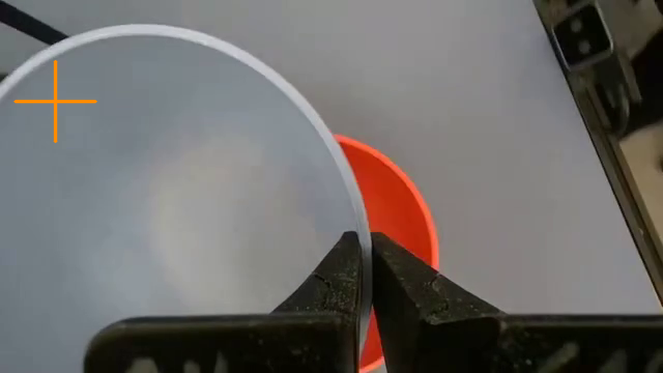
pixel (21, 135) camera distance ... 11 centimetres
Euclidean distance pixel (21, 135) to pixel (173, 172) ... 5 centimetres
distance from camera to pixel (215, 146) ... 13 centimetres
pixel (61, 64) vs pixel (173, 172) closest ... pixel (61, 64)
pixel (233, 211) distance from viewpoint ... 14 centimetres
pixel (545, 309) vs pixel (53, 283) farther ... pixel (545, 309)
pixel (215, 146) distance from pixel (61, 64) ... 5 centimetres
